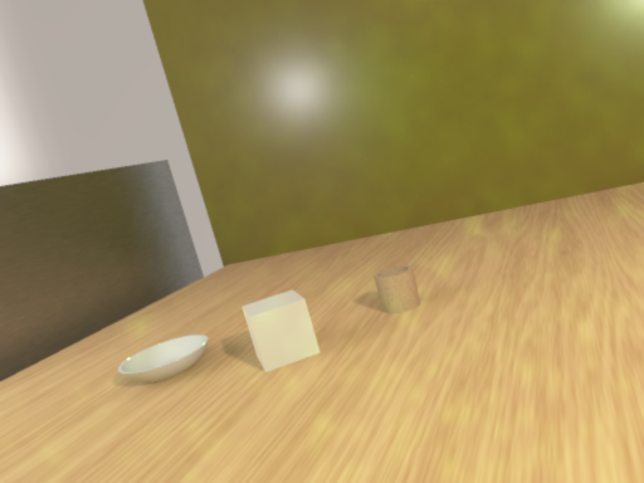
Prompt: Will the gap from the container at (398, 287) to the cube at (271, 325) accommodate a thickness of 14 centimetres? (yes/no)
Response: No

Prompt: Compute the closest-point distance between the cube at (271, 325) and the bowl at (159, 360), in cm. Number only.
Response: 5

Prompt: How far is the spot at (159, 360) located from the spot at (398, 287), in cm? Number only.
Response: 26

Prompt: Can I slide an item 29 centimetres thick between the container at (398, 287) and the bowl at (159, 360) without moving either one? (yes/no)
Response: No

